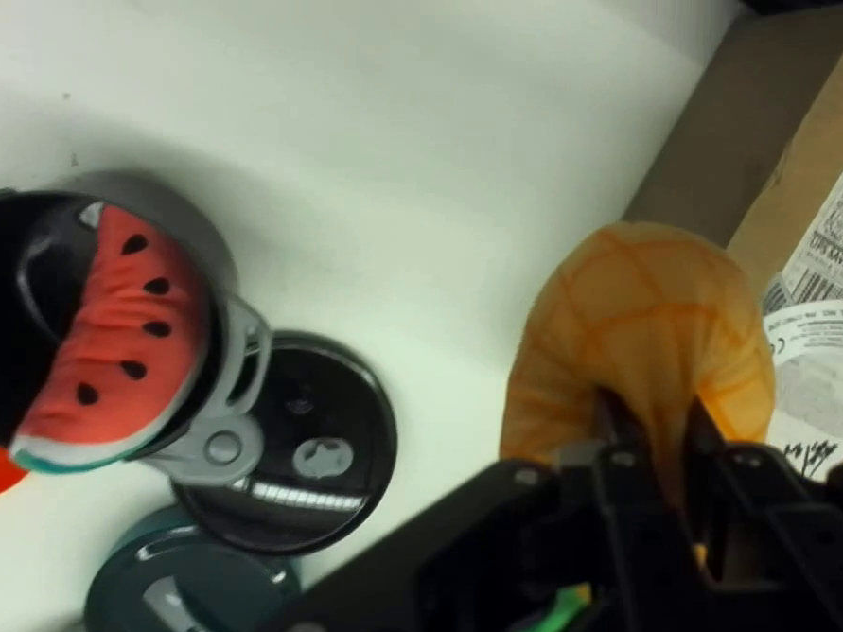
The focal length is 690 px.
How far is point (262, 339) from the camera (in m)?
0.303
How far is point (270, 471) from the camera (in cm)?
37.2
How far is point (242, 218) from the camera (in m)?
0.356
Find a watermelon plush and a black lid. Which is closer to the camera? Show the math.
Watermelon plush: at (134, 346), depth ≈ 28.9 cm
Black lid: at (294, 507), depth ≈ 38.0 cm
Depths: 28.9 < 38.0
Answer: watermelon plush
